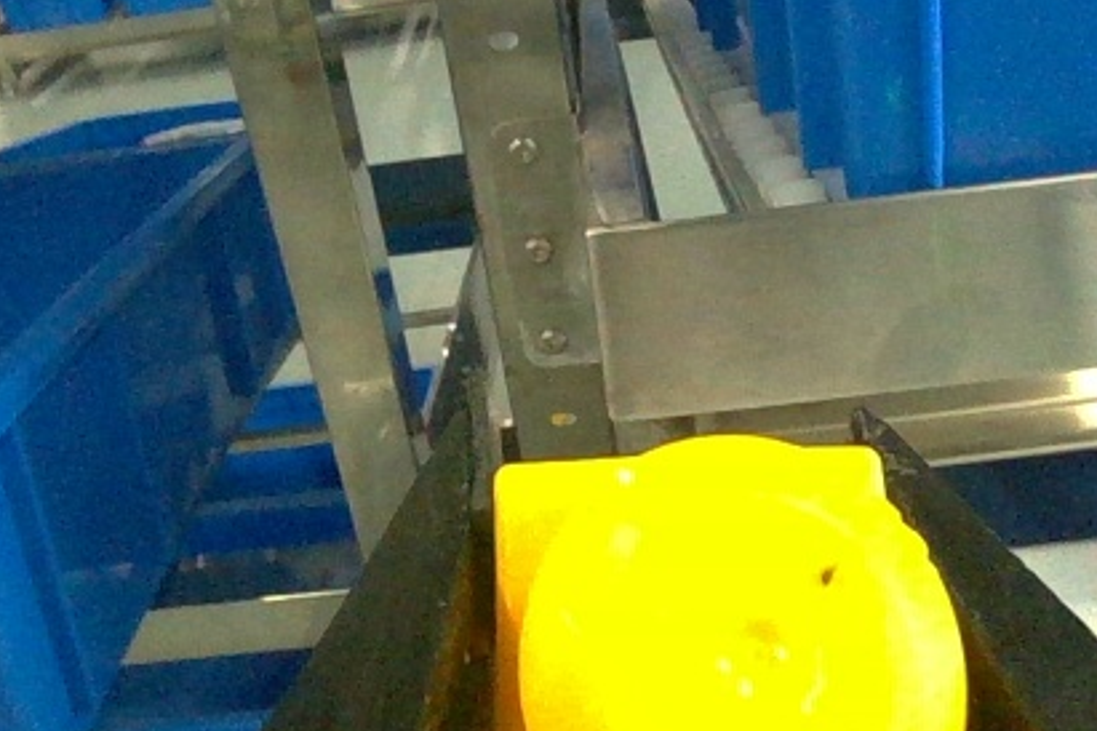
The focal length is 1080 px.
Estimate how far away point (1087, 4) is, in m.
0.332
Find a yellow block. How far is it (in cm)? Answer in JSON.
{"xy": [732, 654], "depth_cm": 6.5}
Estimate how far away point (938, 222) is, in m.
0.351
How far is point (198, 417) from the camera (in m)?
0.603
